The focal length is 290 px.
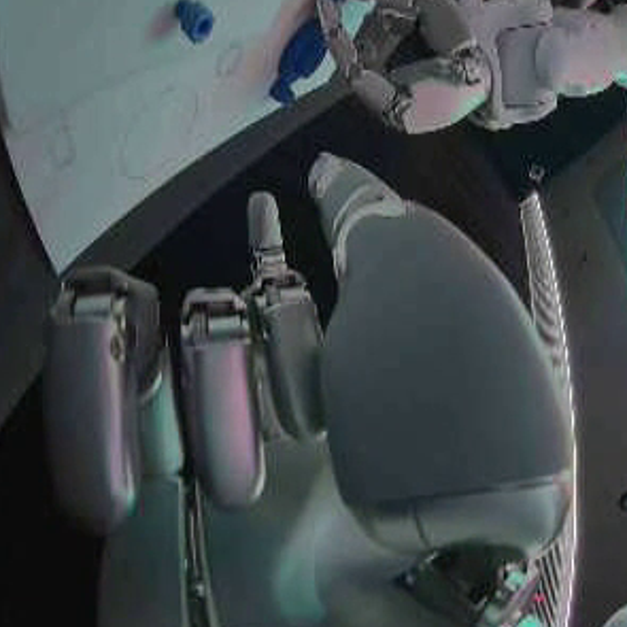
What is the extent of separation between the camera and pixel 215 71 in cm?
16.1

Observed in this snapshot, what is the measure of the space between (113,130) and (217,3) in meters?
0.080

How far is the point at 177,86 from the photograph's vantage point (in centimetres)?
14.1

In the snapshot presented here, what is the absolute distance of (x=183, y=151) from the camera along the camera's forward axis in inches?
8.13

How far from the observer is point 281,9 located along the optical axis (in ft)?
0.519

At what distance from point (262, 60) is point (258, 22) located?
46 millimetres

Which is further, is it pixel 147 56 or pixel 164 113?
pixel 164 113

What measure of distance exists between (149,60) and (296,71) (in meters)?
0.163

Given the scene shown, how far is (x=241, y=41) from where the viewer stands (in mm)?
156

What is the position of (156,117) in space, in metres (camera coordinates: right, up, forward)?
(-0.102, 0.093, 0.148)

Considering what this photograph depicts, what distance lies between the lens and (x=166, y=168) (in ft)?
0.667

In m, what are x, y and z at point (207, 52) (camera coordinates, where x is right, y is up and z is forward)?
(-0.069, 0.125, 0.139)

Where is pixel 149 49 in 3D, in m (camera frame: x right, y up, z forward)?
(-0.084, 0.099, 0.103)

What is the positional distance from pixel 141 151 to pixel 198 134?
6.1cm

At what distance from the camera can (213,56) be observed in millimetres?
146

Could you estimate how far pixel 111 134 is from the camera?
124 millimetres

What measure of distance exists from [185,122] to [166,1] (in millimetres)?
94

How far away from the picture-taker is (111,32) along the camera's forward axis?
79 millimetres
